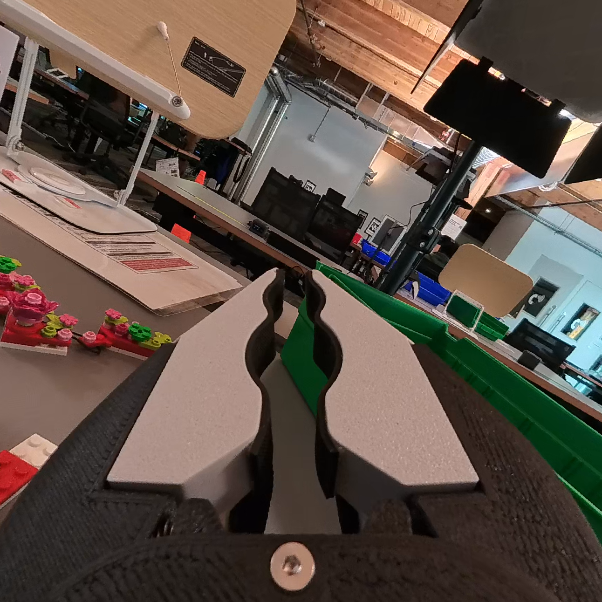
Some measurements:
[request] For the point at (514, 358) and the point at (218, 405), how much farther from the camera is the first?
[reply] 66.8 inches
[request] For the point at (97, 140) and the point at (506, 454), how much farther from the camera is the first?
[reply] 178.2 inches
[request] How far away from the viewer does the point at (173, 58) sit?
[reply] 17.7 inches
